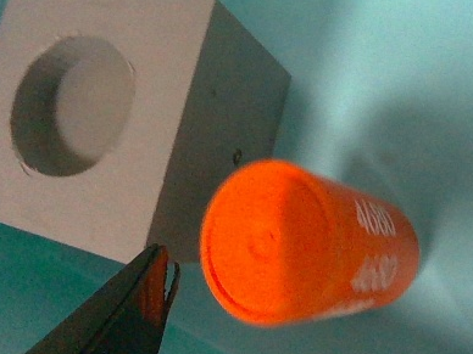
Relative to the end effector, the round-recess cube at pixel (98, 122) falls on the left.
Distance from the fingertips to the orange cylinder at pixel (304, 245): 0.011 m.
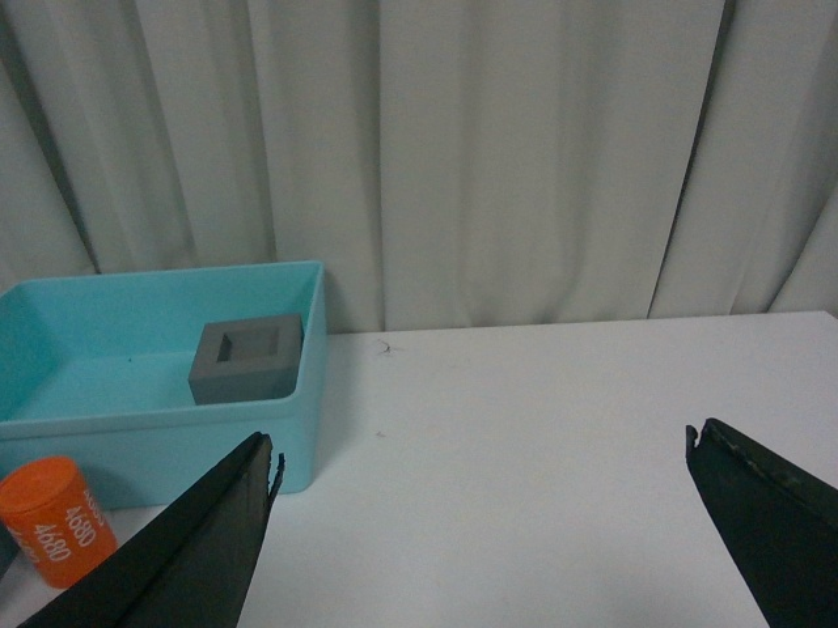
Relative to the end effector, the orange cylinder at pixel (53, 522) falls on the left.
